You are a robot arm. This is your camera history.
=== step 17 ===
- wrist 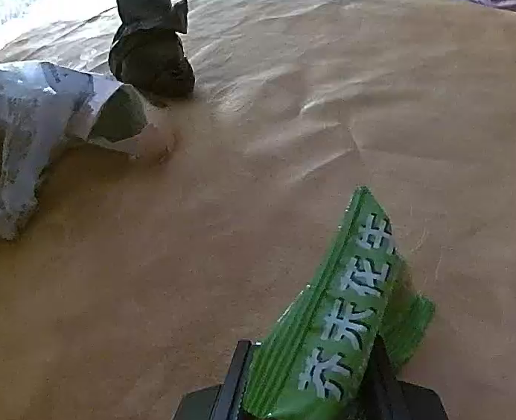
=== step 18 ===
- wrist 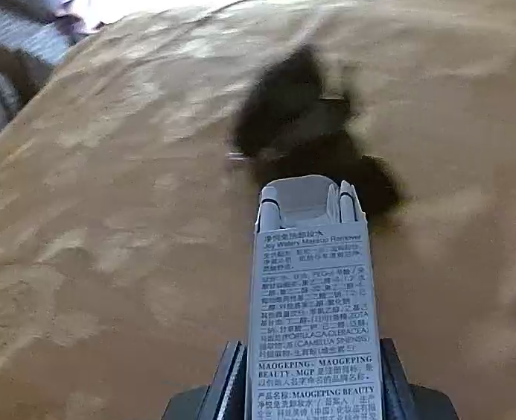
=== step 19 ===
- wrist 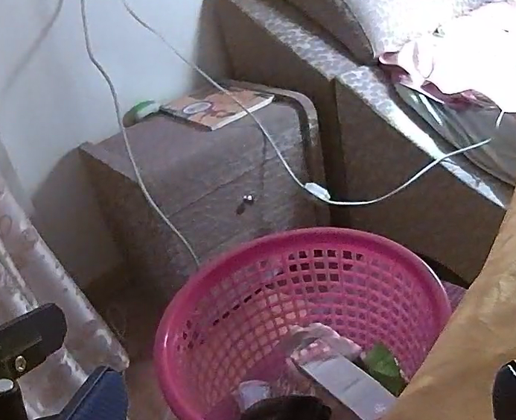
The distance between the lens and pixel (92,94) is forty-two inches.
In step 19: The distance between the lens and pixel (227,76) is fifty inches.
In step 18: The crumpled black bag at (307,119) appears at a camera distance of seven inches.
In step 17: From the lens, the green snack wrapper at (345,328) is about four inches away.
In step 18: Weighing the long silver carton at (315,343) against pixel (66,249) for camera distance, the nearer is the long silver carton at (315,343).
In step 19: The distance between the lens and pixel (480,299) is nine inches.
